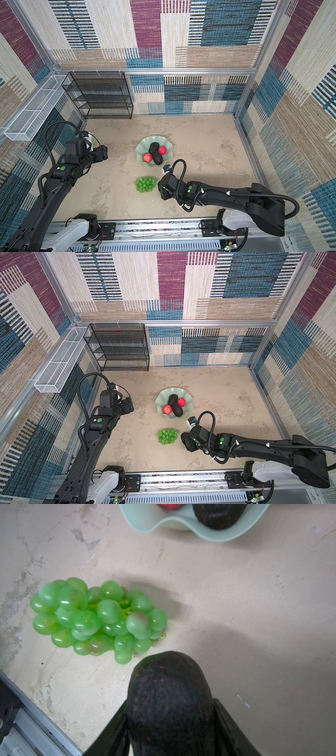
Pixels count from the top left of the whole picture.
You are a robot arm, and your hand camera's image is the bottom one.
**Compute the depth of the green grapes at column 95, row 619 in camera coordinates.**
around 11.3 cm

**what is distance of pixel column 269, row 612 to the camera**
around 13.5 cm

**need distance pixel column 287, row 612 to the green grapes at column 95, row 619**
around 17.0 cm

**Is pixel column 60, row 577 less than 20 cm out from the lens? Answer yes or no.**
no

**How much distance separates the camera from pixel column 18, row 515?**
around 31.5 cm

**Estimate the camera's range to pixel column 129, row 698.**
around 7.9 cm

